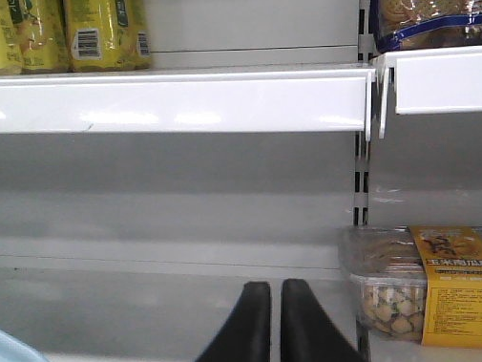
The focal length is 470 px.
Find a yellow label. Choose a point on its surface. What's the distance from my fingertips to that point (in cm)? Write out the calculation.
Where the fingertips would meet: pixel (273, 318), depth ≈ 12.0 cm
Yellow label: pixel (453, 285), depth ≈ 46.7 cm
Ahead = object depth - fingertip depth = 46.7 - 12.0 = 34.7 cm
Right of the fingertips ≈ 17.7 cm
Down from the fingertips ≈ 5.2 cm
Distance = √(ahead² + right² + down²) = √(34.7² + 17.7² + 5.2²) = 39.3 cm
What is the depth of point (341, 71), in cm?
25.1
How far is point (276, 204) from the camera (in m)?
0.652
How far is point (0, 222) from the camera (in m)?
0.737
